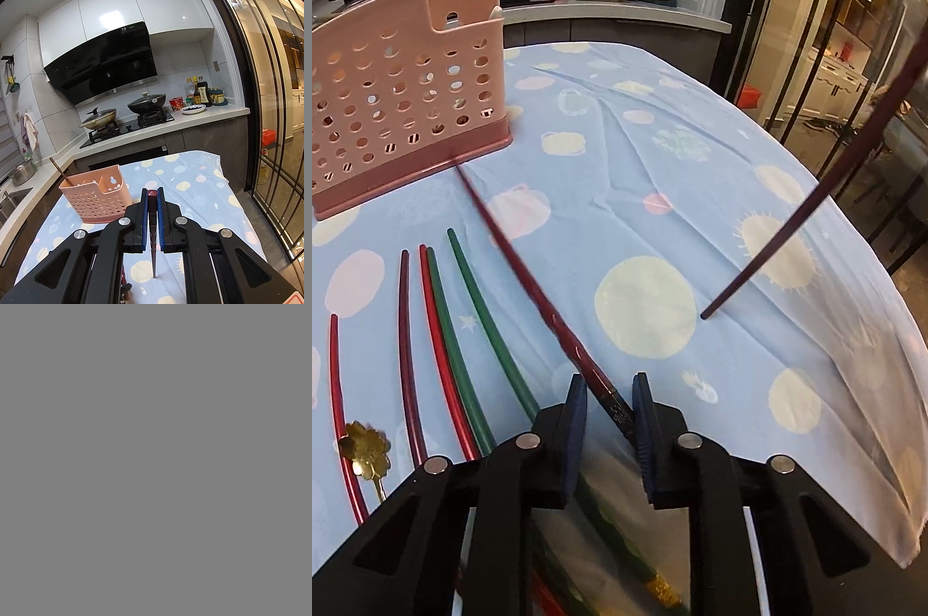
1. distance camera the bright red chopstick near (438, 338)
I'd say 12.3 cm.
2. Distance, the pink utensil holder near (384, 118) to the surface at (441, 416)?
18.8 cm or so.
3. Seen from the camera, which is farther off, the blue spotted tablecloth near (707, 179) or the gold spoon near (365, 451)?
It would be the blue spotted tablecloth.
4. what depth is the pink utensil holder near (384, 118) at
It's about 12.6 cm away.
